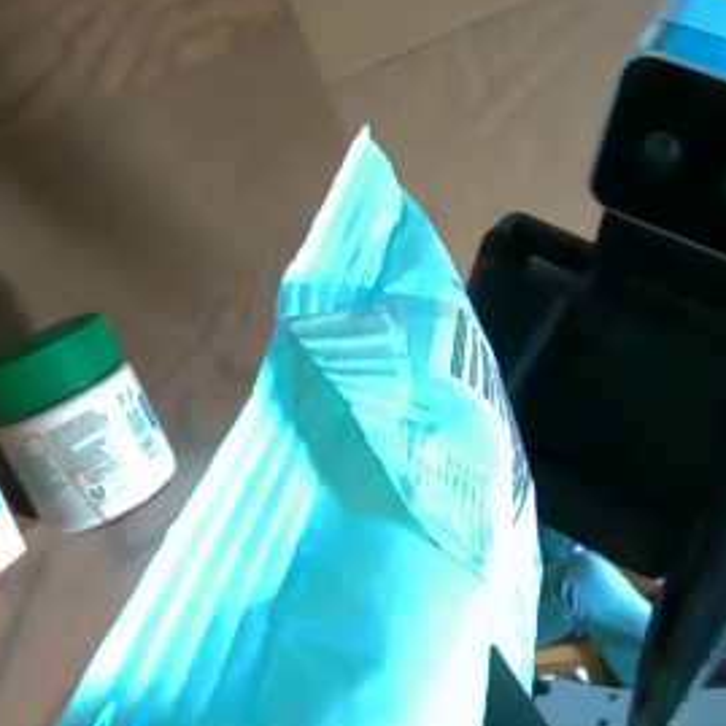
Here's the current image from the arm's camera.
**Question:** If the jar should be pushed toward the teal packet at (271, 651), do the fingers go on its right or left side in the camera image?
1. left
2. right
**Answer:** 1

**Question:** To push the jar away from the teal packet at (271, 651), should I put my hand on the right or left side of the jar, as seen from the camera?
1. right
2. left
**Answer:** 1

